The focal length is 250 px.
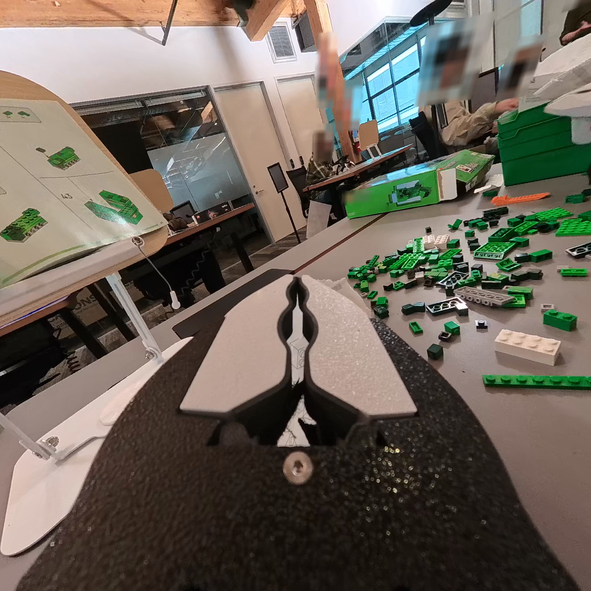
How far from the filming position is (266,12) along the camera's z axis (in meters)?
3.39

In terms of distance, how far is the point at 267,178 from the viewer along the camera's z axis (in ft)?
14.19

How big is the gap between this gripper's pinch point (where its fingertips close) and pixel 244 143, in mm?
4649

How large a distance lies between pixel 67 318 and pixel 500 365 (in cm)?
205.3

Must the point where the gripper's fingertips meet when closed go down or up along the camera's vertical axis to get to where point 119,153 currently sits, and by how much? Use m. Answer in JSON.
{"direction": "up", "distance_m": 0.713}

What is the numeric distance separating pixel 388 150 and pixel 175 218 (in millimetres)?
4451

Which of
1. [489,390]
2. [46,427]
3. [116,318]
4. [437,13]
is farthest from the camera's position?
[437,13]

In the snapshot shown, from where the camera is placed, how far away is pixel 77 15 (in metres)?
2.60

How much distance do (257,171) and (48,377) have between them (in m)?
3.80

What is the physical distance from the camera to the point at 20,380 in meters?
1.51

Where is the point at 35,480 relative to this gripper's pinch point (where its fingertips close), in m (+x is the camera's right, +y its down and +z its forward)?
(-0.250, 0.187, 0.094)

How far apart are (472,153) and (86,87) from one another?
404.1 centimetres

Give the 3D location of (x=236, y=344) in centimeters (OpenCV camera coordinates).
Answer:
(-2.0, 1.6, 8.3)

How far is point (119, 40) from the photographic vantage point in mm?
2897

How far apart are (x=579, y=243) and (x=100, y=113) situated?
4.30 meters

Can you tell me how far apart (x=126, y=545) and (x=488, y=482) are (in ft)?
0.22

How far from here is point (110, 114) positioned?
9.871 ft

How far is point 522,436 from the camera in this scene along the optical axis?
0.14m

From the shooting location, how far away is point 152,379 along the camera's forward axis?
71 millimetres

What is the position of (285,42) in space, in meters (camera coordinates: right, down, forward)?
(-0.166, -4.194, 4.108)

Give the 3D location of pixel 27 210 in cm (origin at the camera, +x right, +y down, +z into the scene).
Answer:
(-24.0, -7.6, 22.1)

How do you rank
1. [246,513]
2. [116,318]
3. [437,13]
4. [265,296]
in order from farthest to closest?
[437,13]
[116,318]
[265,296]
[246,513]

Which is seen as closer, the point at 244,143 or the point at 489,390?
the point at 489,390

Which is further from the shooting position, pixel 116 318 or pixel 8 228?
pixel 116 318

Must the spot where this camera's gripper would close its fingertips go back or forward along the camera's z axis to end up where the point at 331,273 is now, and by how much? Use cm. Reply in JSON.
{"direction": "forward", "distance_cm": 29.7}

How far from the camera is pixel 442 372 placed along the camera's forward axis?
0.626 feet

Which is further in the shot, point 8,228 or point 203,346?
point 8,228
